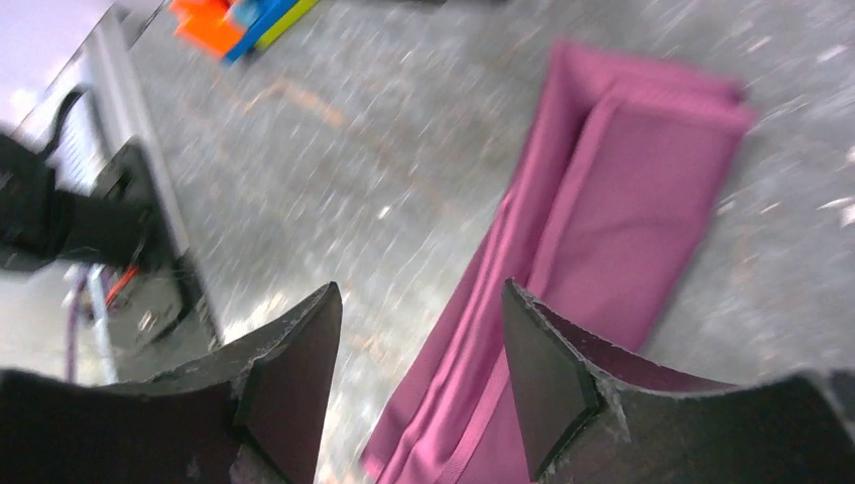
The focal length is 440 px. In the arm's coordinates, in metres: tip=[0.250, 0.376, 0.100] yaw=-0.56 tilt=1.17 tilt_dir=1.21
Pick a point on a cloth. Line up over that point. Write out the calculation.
Cloth: pixel (642, 121)
Spot straight below the gripper: (481, 308)
Offset right in the image ~ 0.077 m
Offset up in the image ~ 0.073 m
Image right, in the arm's axes = (cos(yaw), sin(yaw)) = (cos(-0.56), sin(-0.56)) = (0.847, -0.531)
Image up, in the arm's axes = (-sin(yaw), cos(yaw)) = (0.531, 0.847)
Move = offset right * image right + offset up * image up = 0.077 * (0.847, -0.531) + 0.073 * (0.531, 0.847) = (0.104, 0.021) m
New position = tip + move = (0.250, 0.376) + (0.104, 0.021) = (0.354, 0.397) m
Length of the move = sqrt(0.104**2 + 0.021**2) = 0.106 m
Lined up before the move (within 0.02 m)? 0.106 >= 0.02, so no
